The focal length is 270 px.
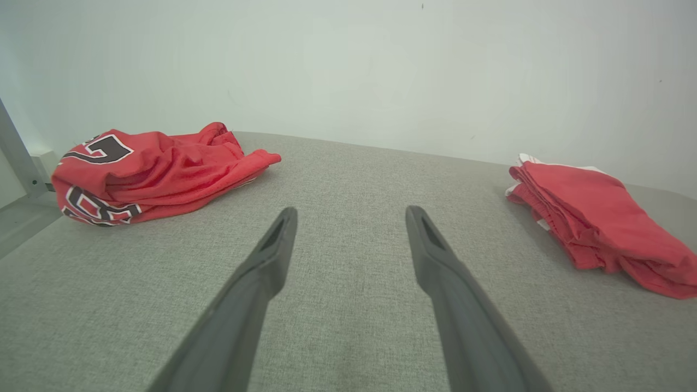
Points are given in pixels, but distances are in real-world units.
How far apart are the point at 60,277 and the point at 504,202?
1.514 feet

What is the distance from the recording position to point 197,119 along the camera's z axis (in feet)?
2.177

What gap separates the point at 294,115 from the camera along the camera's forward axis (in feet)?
2.110

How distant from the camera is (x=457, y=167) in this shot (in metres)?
0.428

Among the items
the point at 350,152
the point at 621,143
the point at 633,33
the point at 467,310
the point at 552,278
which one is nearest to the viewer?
the point at 467,310

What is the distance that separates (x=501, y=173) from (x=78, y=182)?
522 millimetres

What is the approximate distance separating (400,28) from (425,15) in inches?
2.09

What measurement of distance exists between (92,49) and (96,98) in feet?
0.379

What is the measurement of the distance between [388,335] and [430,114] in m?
0.550

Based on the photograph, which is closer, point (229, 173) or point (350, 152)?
point (229, 173)

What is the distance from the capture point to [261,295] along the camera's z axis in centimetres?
7.4

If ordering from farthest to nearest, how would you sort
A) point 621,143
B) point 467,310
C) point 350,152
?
1. point 621,143
2. point 350,152
3. point 467,310

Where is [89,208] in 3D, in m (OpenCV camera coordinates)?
(-0.223, 0.010, 0.218)

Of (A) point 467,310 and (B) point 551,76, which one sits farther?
(B) point 551,76

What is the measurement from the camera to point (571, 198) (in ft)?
0.873

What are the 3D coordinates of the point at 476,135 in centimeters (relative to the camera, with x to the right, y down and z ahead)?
(30.7, -14.5, 63.7)

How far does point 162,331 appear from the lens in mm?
174

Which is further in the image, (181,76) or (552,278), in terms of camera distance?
(181,76)

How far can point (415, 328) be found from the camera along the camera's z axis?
190mm

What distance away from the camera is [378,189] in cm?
33.3

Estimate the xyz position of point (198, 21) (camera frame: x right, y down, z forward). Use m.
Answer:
(-0.320, -0.374, 0.564)

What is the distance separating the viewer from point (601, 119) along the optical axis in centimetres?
59.7

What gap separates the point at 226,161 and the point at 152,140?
9.5cm
